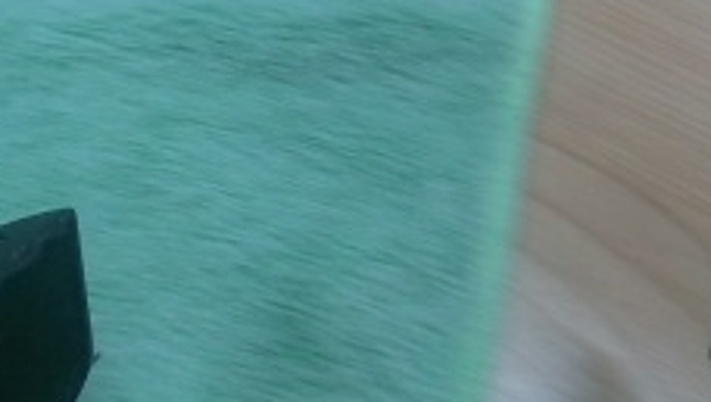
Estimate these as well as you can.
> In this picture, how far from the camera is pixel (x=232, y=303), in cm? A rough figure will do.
Close to 13 cm.
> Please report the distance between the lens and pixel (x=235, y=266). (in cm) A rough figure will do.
Close to 13 cm.
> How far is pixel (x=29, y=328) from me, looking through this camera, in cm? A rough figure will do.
About 7 cm.
